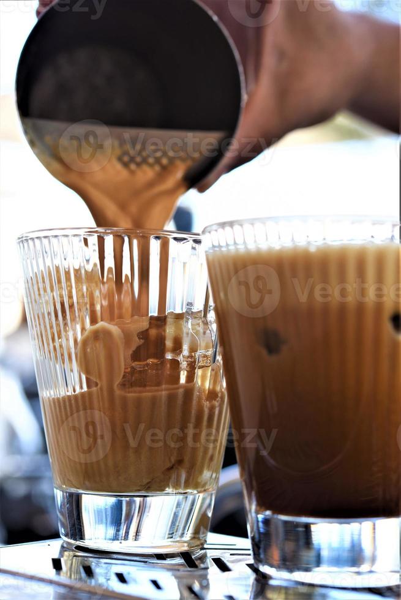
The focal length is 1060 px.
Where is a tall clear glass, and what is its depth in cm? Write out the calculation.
Pixel: (126, 383)
Edges: (104, 229), (150, 550)
Span in the image = sqrt((150 - 104)^2 + (550 - 229)^2) = 324 px
True span ≈ 10.6 cm
Distance from the camera = focal length * true span / span in the image = 1060 * 10.6 / 324 = 34.7 cm
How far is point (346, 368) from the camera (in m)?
0.311
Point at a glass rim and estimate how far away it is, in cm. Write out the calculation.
Pixel: (104, 232)
Edges: (18, 236), (200, 234)
Span in the image = sqrt((200 - 18)^2 + (236 - 234)^2) = 182 px
True span ≈ 6.0 cm
Distance from the camera = focal length * true span / span in the image = 1060 * 6.0 / 182 = 34.9 cm
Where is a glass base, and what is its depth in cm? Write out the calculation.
Pixel: (134, 521)
Edges: (58, 518), (209, 522)
Span in the image = sqrt((209 - 58)^2 + (522 - 518)^2) = 151 px
True span ≈ 4.9 cm
Distance from the camera = focal length * true span / span in the image = 1060 * 4.9 / 151 = 34.4 cm
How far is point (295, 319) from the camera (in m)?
0.313
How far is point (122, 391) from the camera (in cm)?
34.2
